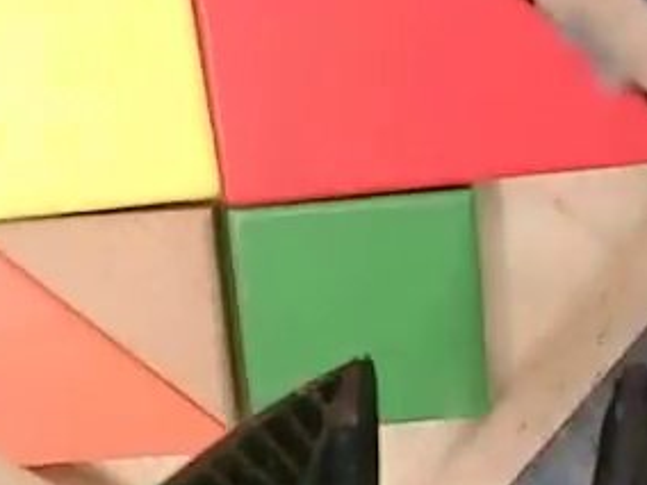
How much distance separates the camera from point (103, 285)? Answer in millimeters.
Around 163 millimeters.

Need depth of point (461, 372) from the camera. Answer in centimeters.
Around 16.1 centimeters.

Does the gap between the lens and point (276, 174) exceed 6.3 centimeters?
Yes.

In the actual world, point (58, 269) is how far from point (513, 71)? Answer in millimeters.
Around 75 millimeters.

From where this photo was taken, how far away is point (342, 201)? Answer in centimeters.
Around 15.6 centimeters.

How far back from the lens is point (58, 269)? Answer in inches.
Around 6.4 inches.

